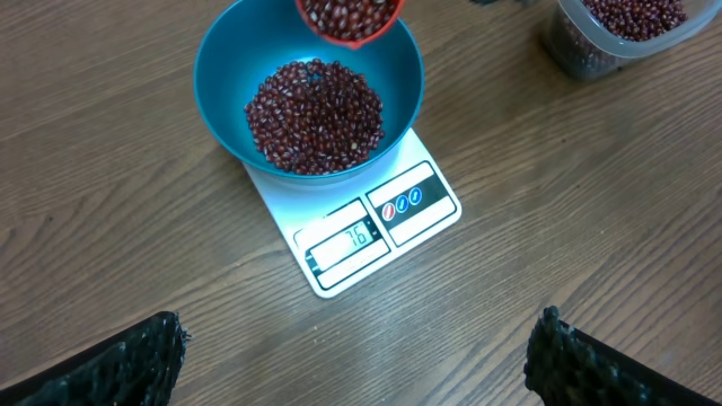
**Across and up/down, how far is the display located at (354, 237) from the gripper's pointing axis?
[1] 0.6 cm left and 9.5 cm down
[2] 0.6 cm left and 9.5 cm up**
1

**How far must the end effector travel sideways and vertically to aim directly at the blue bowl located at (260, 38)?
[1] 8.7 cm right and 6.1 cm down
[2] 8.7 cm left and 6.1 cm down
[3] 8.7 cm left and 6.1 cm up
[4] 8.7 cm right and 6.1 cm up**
3

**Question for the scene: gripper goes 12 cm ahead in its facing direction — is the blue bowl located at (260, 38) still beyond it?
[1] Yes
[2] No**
1

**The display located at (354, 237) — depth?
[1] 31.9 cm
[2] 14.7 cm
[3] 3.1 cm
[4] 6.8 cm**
1

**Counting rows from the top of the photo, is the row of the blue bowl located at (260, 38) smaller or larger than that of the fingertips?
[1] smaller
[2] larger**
1

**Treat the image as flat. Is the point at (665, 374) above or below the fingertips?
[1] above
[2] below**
2

